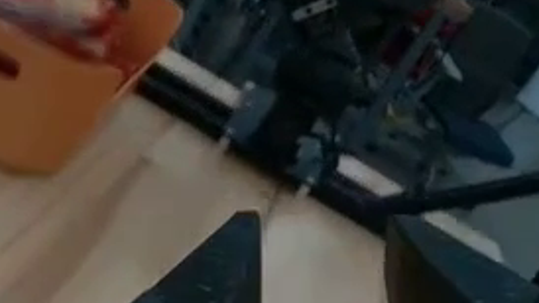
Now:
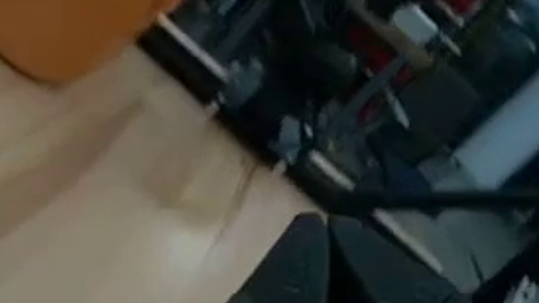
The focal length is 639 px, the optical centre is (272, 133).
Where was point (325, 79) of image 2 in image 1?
[331, 94]
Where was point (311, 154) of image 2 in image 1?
[339, 162]
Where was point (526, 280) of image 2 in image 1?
out of view
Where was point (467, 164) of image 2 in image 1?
[532, 106]
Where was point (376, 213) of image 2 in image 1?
[415, 213]
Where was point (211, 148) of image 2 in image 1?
[226, 187]
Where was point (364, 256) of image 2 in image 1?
on the gripper
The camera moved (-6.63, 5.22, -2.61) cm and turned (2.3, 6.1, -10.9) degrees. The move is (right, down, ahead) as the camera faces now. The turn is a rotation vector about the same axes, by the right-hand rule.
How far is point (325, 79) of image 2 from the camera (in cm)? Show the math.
Same point in image 1: (331, 94)
Lens distortion: small
With the camera's turn undone = (331, 94) rotated by (-2.3, -6.1, 10.9) degrees = (267, 125)
Disparity in x = 267 - 325 = -58 px
Pixels from centre = 267 - 272 = -5 px
Depth = (focal length * move right - pixels from centre * move ahead) / disparity = (639 * (-6.63) - (-5) * (-2.61)) / (-58) = (-4236.57 - 13.05) / (-58) = -4249.62 / (-58) = 73.3 cm
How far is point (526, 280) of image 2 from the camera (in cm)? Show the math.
Same point in image 1: out of view, so can't triangulate
Depth by eye ~ 78.3 cm
